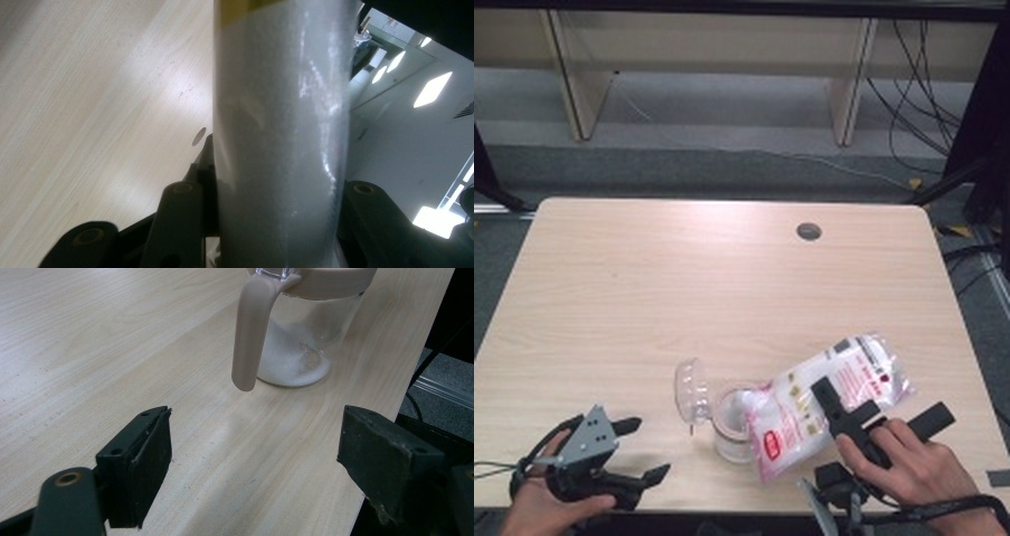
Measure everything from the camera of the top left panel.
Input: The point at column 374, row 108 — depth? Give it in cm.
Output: 375 centimetres
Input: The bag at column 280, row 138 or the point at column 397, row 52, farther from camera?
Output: The point at column 397, row 52
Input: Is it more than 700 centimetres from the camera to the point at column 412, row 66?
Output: No
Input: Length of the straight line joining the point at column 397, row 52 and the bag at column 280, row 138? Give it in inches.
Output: 172 inches
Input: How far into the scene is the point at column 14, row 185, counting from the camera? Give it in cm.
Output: 20 centimetres
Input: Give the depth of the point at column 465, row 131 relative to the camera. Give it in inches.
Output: 107 inches
